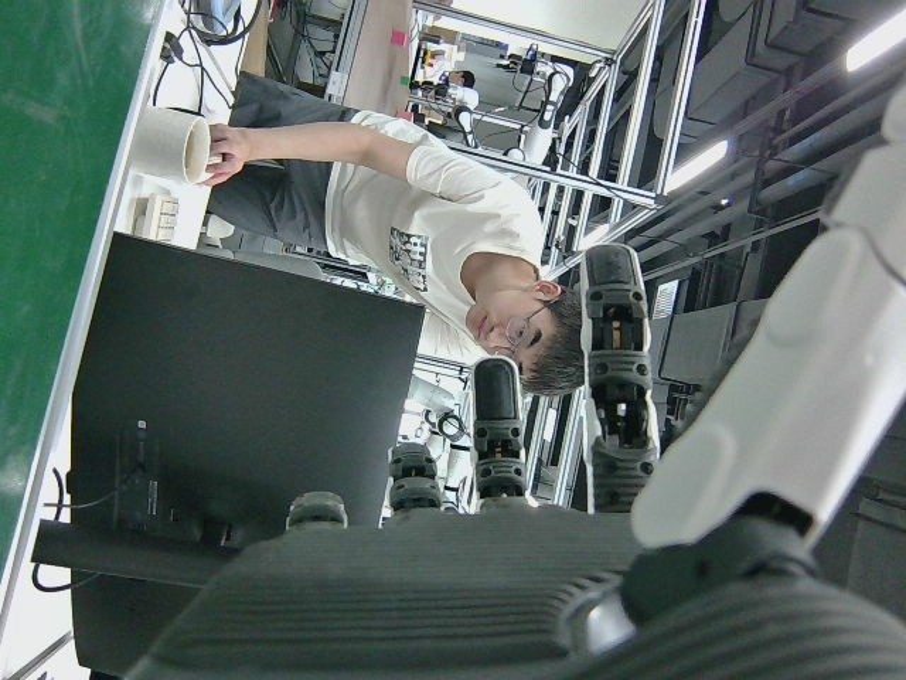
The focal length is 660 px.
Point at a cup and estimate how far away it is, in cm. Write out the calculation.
Pixel: (171, 142)
Endpoints: (165, 177), (178, 110)
Span in the image = √((178 − 165)² + (177 − 110)²) = 68 px
Real span ≈ 8.3 cm
Depth = focal length × real span / span in the image = 660 × 8.3 / 68 = 80.6 cm
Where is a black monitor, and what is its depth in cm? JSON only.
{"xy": [249, 381], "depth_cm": 61.8}
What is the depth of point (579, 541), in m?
0.109
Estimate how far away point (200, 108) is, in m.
1.023
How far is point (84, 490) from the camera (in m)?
0.668
